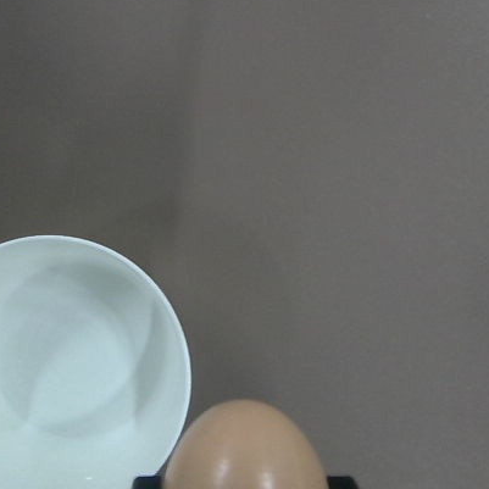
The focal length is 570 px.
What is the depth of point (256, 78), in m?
0.281
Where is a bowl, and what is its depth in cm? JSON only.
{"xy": [50, 360], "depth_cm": 28.3}
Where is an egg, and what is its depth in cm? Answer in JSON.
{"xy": [243, 445], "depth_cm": 14.1}
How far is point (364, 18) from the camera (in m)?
0.278
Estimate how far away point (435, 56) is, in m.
0.277
